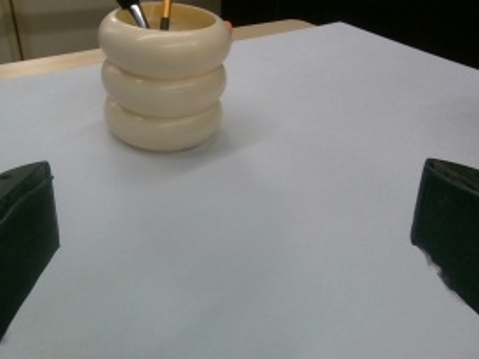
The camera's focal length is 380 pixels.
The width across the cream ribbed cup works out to 95 mm.
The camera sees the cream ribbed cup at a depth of 270 mm.
